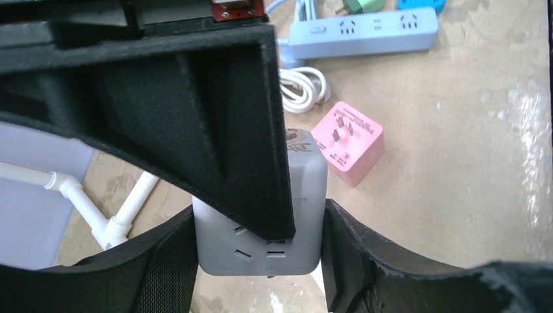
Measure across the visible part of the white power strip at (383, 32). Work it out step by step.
Physical size ≈ 17.2 cm
Opposite edges: (288, 42), (437, 27)
Size in pixels = sqrt((437 - 288)^2 + (42 - 27)^2) = 150 px
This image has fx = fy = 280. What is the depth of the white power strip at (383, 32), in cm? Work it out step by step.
Distance = focal length * physical size / size in pixels = 280 * 17.2 / 150 = 32.1 cm
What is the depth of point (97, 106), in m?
0.071
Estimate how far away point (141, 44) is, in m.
0.062
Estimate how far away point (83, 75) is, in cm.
6.7
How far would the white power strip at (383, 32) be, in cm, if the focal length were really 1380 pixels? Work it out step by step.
Distance = focal length * physical size / size in pixels = 1380 * 17.2 / 150 = 158.2 cm
